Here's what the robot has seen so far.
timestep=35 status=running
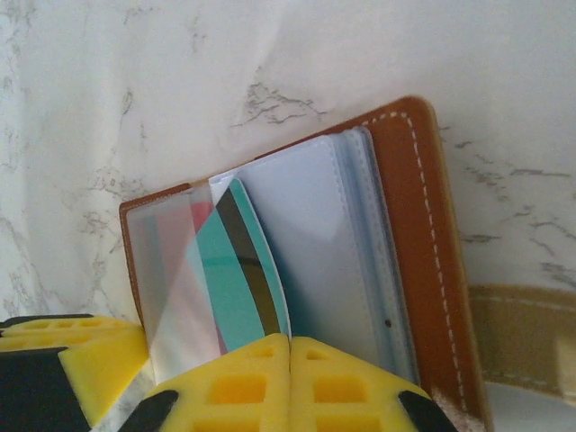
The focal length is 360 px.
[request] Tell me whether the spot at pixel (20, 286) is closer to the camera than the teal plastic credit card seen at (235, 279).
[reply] Nope.
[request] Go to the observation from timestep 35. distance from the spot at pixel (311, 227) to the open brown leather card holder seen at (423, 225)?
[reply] 2.7 centimeters.
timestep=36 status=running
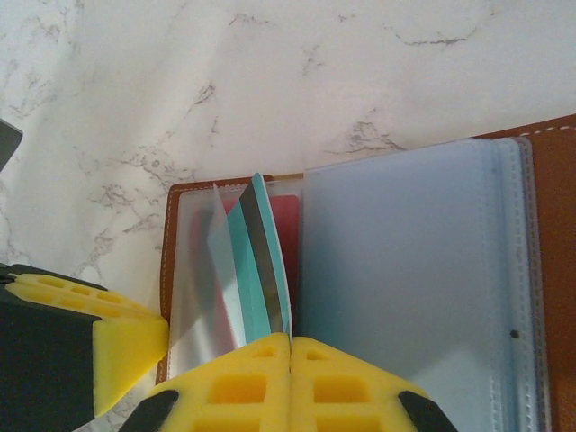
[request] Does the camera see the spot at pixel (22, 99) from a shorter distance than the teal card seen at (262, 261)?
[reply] Nope.
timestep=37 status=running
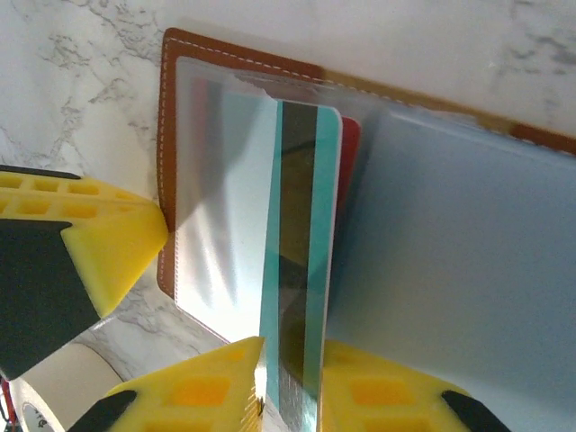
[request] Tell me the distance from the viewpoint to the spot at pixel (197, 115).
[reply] 11.2 centimeters.
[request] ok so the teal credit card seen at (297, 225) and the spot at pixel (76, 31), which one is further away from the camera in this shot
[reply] The spot at pixel (76, 31).
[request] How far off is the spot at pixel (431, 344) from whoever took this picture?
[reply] 8.5 centimeters.
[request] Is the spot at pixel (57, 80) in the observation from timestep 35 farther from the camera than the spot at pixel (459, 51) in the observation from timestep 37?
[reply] Yep.
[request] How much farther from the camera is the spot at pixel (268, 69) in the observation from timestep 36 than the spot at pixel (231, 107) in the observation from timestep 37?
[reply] 5.0 centimeters.
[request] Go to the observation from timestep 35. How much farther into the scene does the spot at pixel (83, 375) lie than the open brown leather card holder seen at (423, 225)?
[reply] 6.3 centimeters.
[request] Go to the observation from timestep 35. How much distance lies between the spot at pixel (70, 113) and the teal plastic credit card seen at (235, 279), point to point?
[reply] 17.1 centimeters.
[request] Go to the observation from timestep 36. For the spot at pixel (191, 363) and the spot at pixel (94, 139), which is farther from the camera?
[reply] The spot at pixel (94, 139).
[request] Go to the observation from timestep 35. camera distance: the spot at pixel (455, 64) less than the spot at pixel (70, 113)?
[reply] Yep.
